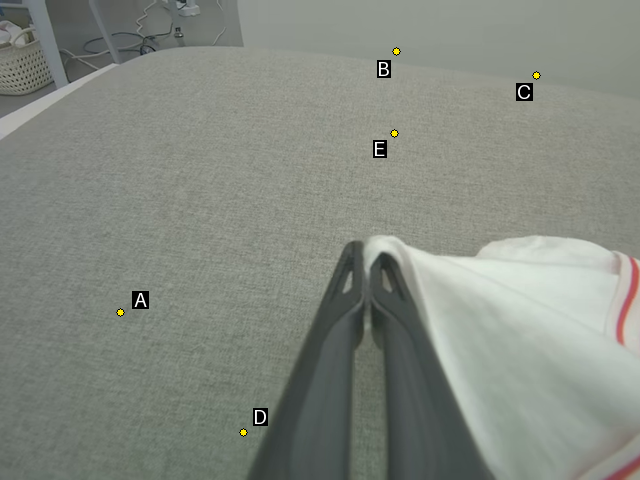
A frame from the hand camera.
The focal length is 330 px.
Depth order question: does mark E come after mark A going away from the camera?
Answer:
Yes.
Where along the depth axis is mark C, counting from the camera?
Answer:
51.1 centimeters.
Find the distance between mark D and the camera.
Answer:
12.6 centimeters.
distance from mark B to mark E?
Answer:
41.2 centimeters.
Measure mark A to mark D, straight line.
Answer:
7.7 centimeters.
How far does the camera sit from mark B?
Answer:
55.1 centimeters.
